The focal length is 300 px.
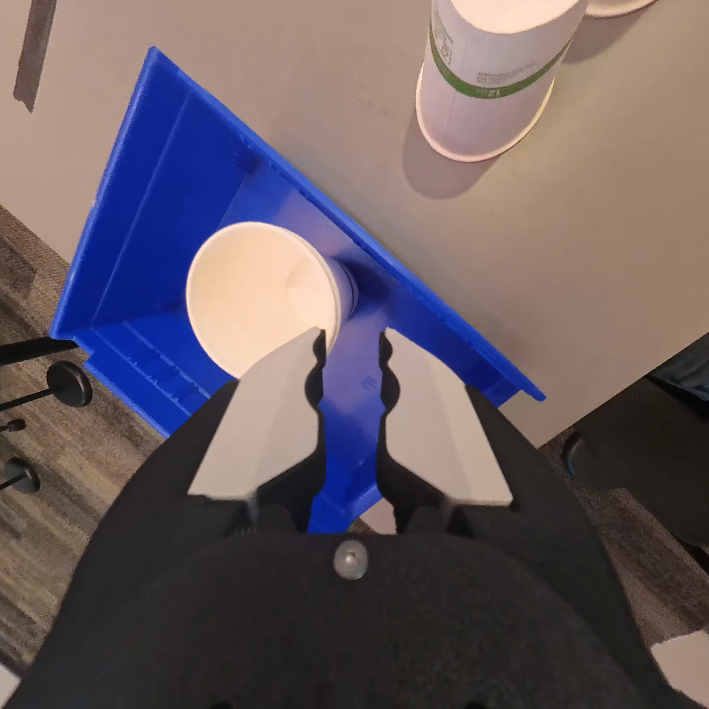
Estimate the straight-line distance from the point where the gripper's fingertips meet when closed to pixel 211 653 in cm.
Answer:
11.7

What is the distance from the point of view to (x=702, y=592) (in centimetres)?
104.8

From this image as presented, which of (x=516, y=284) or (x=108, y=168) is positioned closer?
(x=108, y=168)

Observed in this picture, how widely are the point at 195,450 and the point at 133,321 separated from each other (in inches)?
10.87

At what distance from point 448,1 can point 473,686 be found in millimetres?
204

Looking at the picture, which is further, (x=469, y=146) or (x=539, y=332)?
(x=539, y=332)

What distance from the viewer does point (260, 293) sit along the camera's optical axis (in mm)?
179

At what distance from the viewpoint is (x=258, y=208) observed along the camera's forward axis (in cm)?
26.6

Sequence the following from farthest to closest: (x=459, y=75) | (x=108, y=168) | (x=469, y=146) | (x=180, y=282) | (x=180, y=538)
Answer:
1. (x=180, y=282)
2. (x=469, y=146)
3. (x=108, y=168)
4. (x=459, y=75)
5. (x=180, y=538)

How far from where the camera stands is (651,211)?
206 millimetres

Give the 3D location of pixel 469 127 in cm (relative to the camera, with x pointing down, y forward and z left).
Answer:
(-14.1, 18.5, -7.2)

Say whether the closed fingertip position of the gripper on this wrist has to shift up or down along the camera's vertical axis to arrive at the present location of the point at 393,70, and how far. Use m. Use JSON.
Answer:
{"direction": "up", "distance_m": 0.198}

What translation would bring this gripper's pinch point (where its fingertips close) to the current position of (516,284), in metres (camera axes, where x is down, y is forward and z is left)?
(-0.047, 0.095, -0.131)

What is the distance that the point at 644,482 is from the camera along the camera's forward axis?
305 millimetres

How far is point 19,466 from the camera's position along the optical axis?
1.751 metres

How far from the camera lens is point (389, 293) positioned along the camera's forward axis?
26.2 centimetres

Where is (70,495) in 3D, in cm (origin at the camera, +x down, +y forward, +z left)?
(83.1, 176.0, 168.2)

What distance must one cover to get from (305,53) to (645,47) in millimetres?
226

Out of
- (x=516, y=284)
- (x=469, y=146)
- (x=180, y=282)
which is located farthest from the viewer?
(x=180, y=282)

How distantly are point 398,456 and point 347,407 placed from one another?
9.26 inches

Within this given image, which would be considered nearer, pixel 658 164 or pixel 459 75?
pixel 459 75

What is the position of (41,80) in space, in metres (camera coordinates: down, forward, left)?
(-0.259, 0.281, 0.296)

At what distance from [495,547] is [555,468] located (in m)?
1.259

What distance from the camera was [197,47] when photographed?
0.796 feet

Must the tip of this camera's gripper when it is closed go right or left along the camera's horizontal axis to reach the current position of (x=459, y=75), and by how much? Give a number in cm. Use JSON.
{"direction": "right", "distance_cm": 5.3}

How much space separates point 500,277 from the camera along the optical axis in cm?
24.0

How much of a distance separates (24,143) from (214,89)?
0.228m
